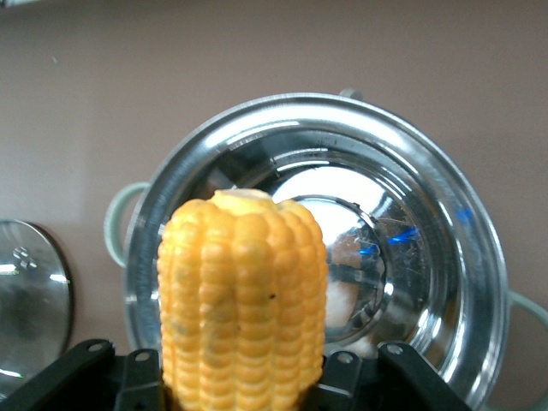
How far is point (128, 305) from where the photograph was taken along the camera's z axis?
234 millimetres

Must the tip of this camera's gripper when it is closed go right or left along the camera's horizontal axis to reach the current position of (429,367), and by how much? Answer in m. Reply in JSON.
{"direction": "right", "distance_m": 0.055}

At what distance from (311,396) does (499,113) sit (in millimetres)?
309

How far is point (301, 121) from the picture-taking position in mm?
211

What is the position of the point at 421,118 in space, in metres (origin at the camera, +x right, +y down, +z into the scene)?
(0.138, -0.084, 0.314)

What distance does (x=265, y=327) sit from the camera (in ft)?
0.266

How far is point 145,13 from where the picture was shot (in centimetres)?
43.3

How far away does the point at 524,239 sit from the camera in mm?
278

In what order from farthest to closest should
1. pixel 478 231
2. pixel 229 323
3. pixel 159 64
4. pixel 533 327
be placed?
pixel 159 64, pixel 533 327, pixel 478 231, pixel 229 323

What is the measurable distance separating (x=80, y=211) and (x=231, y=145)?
1.011 ft

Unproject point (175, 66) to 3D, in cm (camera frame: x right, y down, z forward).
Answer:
(-12.4, -17.4, 40.8)

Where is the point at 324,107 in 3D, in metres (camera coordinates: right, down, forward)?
(0.030, -0.061, 0.203)

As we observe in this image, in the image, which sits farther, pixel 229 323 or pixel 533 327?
pixel 533 327

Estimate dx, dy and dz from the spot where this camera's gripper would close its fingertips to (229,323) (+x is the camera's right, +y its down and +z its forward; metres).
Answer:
(0.000, -0.032, -0.084)

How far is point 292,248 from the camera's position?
0.085m

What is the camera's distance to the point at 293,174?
28.0cm

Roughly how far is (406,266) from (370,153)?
0.100m

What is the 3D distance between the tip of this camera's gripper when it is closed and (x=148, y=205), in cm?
12.4

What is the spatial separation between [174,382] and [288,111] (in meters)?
0.167

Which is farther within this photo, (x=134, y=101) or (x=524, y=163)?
(x=134, y=101)

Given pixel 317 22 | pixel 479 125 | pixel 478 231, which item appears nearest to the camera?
pixel 478 231

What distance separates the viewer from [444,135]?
30.6cm

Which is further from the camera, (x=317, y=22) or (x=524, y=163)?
(x=317, y=22)

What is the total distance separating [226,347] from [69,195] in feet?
1.475

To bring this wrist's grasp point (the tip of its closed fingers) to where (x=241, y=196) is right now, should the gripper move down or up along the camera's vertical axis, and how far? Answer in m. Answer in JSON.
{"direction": "up", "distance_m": 0.063}

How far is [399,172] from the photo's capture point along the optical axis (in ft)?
0.690

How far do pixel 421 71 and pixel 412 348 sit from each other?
294mm
